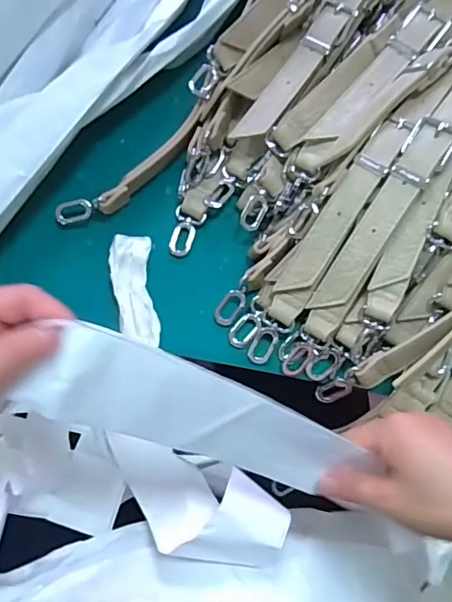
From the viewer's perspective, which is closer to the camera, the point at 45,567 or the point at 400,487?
the point at 400,487

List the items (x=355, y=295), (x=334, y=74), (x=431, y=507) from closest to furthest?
(x=431, y=507)
(x=355, y=295)
(x=334, y=74)

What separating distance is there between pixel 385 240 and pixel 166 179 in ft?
0.62

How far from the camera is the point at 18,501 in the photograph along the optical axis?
0.49m

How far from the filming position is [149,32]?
420 mm

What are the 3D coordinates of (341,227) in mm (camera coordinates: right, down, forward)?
(84, -54, 373)

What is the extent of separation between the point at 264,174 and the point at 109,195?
0.12 m

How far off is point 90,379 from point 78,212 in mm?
188

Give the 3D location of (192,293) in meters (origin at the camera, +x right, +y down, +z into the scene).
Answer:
(-0.027, -0.006, 0.409)

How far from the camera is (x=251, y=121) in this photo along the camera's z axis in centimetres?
41.1

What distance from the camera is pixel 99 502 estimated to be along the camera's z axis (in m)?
0.47

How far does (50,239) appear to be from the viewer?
0.42m

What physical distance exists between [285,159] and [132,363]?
0.22 meters

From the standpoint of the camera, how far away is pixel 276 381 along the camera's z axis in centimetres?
39.9

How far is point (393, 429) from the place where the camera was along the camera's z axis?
313mm

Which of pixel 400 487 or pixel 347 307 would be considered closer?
pixel 400 487

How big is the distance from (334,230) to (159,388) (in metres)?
0.17

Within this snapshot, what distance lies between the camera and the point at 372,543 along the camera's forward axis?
0.43 metres

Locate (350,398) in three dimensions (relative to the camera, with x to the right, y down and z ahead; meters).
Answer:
(0.096, 0.075, 0.392)

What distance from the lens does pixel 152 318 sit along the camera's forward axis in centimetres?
39.7

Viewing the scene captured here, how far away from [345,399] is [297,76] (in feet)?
0.88

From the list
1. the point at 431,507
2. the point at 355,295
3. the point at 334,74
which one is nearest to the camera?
the point at 431,507

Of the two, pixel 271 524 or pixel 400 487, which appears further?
pixel 271 524
